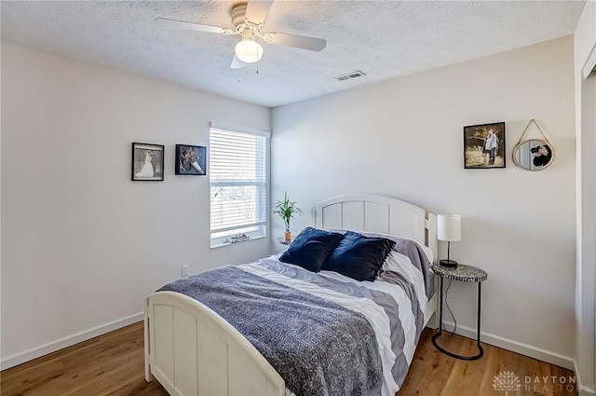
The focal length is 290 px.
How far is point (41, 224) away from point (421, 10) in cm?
332

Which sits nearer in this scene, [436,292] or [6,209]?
[6,209]

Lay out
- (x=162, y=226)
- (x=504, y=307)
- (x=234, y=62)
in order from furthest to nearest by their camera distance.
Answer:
(x=162, y=226), (x=504, y=307), (x=234, y=62)

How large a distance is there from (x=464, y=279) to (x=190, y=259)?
287 cm

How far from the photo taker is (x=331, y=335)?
1506 mm

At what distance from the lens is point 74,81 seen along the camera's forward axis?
102 inches

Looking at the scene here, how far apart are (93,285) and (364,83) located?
11.3 feet

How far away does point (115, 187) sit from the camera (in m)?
2.87

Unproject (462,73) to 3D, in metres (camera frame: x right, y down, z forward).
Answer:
(1.52, -1.15, 2.70)

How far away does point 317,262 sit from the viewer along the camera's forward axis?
260cm

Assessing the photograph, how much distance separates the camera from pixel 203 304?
186 cm

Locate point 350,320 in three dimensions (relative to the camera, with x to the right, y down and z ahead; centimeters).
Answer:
(30, 70, 166)

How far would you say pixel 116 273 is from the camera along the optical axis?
2.90m

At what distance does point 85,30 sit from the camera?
2.11 meters

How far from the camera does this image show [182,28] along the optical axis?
1715 mm

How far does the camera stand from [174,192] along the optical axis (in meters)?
3.34

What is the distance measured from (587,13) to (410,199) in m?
1.81

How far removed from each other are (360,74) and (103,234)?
2.98 metres

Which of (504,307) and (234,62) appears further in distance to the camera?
(504,307)

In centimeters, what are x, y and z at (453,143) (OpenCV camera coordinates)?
(148, -52, 277)

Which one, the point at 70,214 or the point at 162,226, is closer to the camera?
the point at 70,214

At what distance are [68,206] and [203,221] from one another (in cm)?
136

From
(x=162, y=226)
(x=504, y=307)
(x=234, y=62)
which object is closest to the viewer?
(x=234, y=62)
